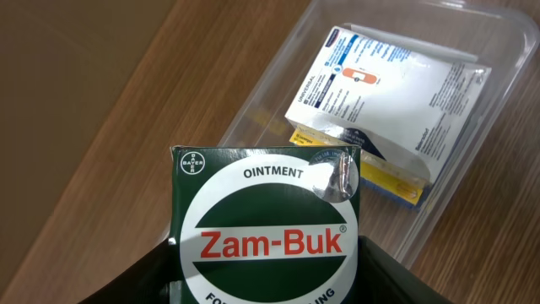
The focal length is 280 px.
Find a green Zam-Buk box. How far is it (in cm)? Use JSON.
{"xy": [263, 236], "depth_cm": 8.2}
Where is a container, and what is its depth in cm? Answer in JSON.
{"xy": [490, 34], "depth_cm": 23.5}
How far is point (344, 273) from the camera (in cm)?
8.4
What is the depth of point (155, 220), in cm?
31.6
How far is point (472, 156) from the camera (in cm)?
21.3
